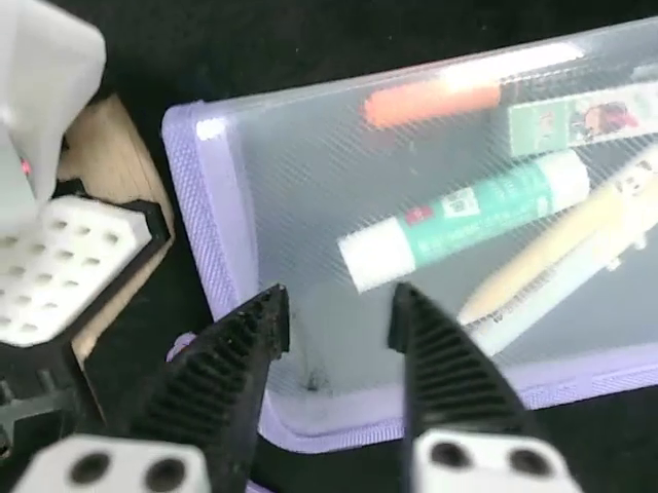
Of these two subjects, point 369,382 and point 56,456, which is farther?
point 369,382

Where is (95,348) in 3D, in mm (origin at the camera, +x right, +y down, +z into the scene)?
(-89, 42, 183)

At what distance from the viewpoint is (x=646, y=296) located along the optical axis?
181 mm

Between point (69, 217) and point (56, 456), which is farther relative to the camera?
point (69, 217)

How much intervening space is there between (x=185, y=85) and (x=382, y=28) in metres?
0.070

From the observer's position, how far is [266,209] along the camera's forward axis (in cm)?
16.7

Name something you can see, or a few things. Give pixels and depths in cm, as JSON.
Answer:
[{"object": "orange marker", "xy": [432, 103], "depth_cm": 15.9}, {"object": "pouch", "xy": [299, 175], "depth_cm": 16.4}, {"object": "wooden board", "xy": [112, 175], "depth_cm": 16.7}, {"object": "beige pen", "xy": [555, 253], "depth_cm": 17.4}, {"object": "glue stick", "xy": [462, 216], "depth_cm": 16.8}]

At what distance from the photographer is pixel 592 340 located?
0.603ft

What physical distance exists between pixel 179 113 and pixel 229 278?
0.054 metres

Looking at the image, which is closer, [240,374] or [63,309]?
[240,374]

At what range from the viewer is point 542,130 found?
16.2 cm

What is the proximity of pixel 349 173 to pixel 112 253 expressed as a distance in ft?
0.283

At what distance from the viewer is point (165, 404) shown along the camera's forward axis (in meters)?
0.089

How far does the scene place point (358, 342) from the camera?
182 millimetres

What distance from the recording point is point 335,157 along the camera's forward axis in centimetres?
16.4

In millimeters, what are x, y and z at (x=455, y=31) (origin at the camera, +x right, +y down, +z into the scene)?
(45, -71, 158)

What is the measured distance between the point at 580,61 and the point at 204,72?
126mm

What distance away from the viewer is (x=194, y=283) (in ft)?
0.588
